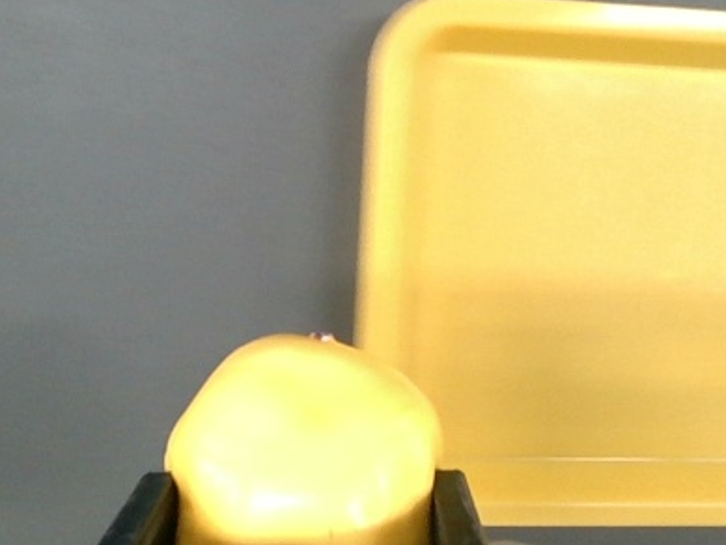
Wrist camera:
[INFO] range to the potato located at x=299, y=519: 13.6 cm.
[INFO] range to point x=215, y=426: 14.7 cm.
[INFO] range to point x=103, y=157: 35.1 cm.
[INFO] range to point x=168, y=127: 35.1 cm.
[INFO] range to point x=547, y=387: 39.4 cm.
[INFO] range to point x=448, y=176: 36.5 cm.
